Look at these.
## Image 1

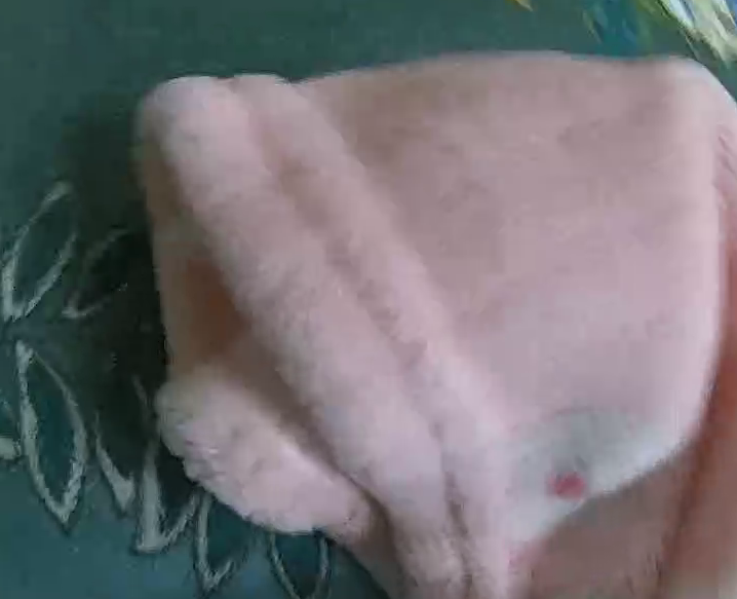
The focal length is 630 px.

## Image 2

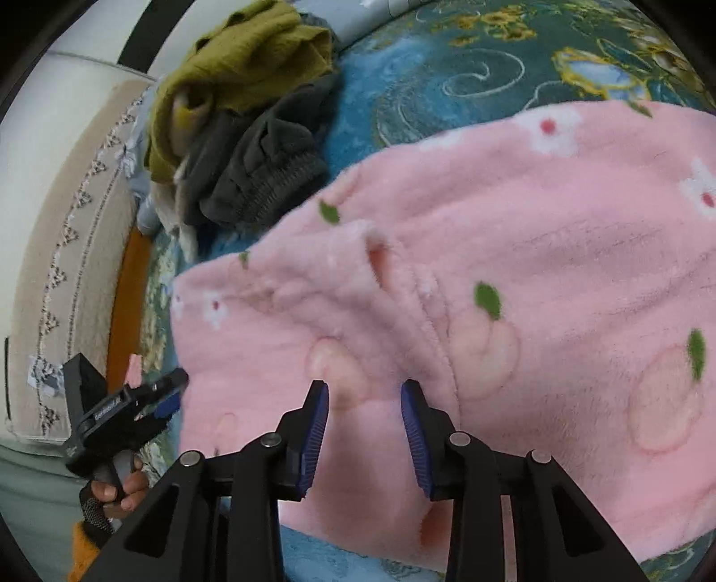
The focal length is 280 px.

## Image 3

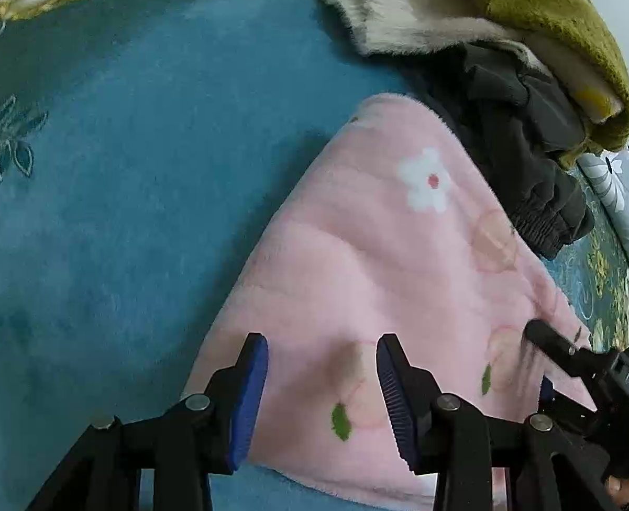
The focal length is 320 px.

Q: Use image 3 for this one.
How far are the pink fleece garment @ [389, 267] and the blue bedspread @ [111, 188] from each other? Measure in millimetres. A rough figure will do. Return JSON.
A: {"result_mm": 159}
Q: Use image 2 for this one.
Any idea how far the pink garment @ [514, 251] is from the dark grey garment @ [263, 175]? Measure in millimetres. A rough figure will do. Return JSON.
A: {"result_mm": 209}
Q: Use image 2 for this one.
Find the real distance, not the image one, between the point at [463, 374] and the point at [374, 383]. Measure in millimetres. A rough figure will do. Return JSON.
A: {"result_mm": 45}
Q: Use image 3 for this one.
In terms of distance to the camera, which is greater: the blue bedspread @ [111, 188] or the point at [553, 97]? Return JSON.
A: {"result": "point at [553, 97]"}
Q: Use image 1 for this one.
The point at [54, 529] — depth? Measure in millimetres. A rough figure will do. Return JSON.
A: {"result_mm": 90}
